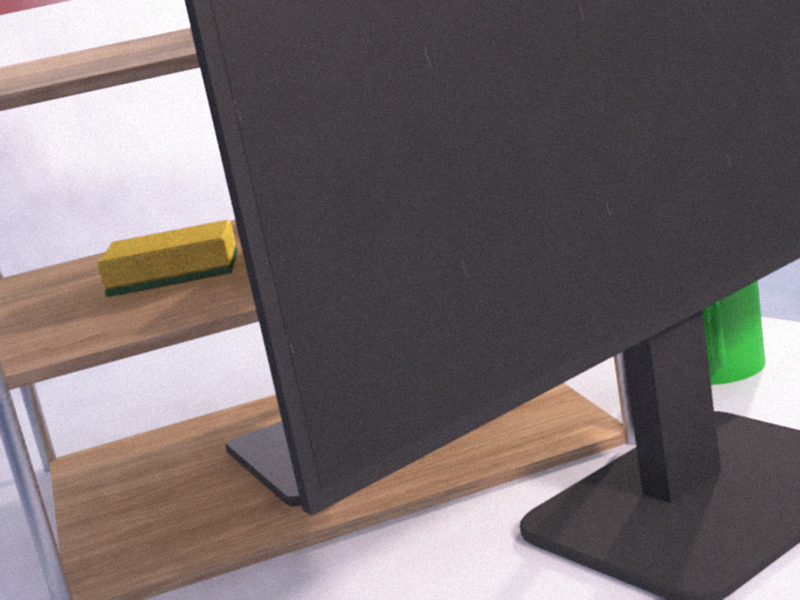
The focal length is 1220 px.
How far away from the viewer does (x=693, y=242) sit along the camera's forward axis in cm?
79.1

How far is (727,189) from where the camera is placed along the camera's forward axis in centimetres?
80.6

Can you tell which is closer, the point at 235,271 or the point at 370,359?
the point at 370,359

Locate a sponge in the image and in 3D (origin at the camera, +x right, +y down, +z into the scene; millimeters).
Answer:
(168,258), at (-176, -31, 925)

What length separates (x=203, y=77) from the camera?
0.565m

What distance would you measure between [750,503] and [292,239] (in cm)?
39.0

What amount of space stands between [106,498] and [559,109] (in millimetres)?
530

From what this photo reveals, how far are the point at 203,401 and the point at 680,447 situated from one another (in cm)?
54.3

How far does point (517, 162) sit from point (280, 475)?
1.282 ft

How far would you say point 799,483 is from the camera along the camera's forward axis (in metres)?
0.821

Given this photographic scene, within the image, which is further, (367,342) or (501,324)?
(501,324)

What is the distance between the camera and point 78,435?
46.60 inches

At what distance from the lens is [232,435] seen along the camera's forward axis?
3.566 ft

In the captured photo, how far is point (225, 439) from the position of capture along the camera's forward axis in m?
1.081

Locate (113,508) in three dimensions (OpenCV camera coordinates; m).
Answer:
(-0.232, 0.169, 0.987)

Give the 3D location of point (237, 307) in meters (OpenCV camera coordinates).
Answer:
(-0.112, 0.005, 0.843)

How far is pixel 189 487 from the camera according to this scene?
3.276ft

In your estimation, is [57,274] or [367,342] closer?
[367,342]
